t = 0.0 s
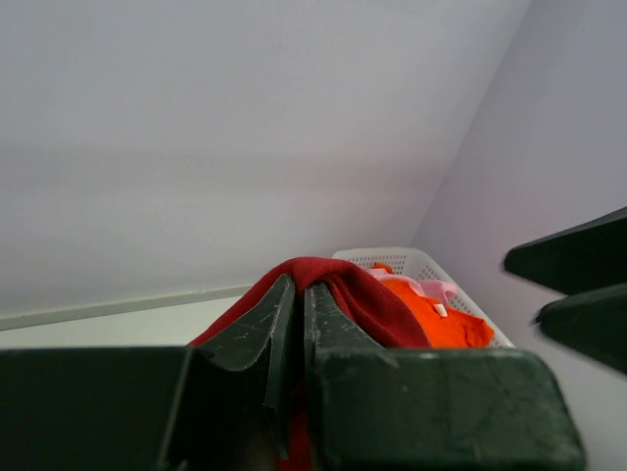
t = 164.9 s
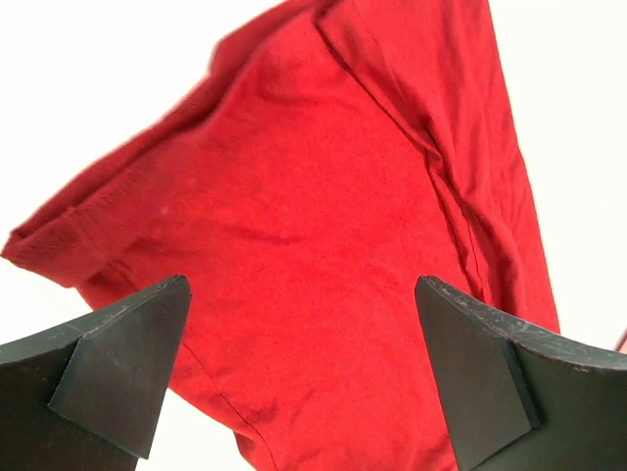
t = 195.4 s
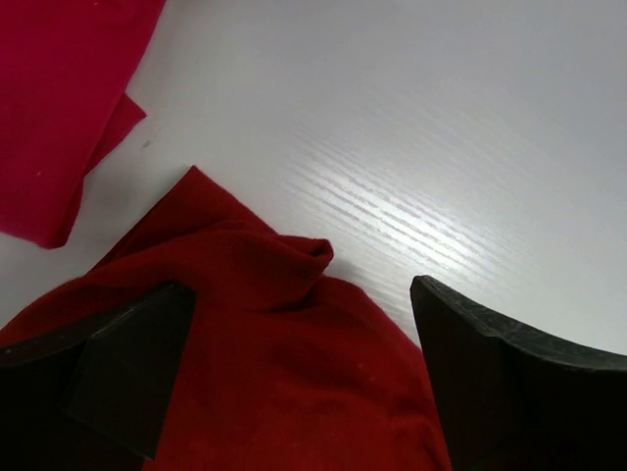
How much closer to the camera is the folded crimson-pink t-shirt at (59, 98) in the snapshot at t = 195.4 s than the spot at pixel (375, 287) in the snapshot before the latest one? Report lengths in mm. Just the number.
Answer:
155
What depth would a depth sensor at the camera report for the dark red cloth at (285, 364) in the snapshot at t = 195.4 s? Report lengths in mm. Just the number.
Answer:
169
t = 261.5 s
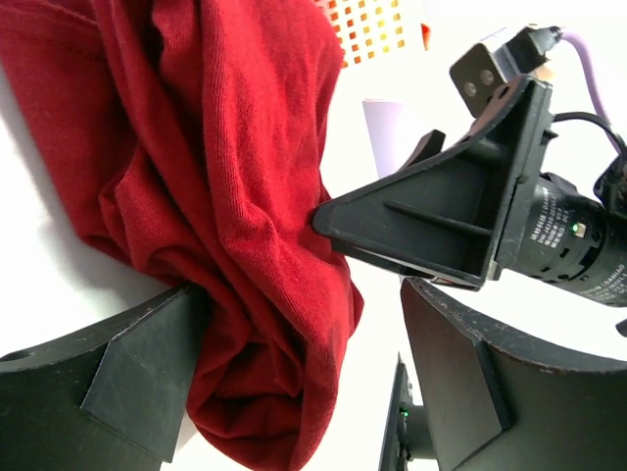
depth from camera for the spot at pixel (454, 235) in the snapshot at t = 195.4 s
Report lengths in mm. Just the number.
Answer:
199
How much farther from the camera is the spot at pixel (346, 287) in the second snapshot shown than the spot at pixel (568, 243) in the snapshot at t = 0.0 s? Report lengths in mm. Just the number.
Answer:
82
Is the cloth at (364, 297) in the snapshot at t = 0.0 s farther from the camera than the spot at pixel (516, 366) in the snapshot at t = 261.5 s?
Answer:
Yep.
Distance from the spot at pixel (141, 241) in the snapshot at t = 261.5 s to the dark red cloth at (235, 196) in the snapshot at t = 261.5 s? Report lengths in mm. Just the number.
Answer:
34
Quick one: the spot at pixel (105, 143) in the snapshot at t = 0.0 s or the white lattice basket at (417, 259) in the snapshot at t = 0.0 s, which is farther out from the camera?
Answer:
white lattice basket at (417, 259) in the snapshot at t = 0.0 s
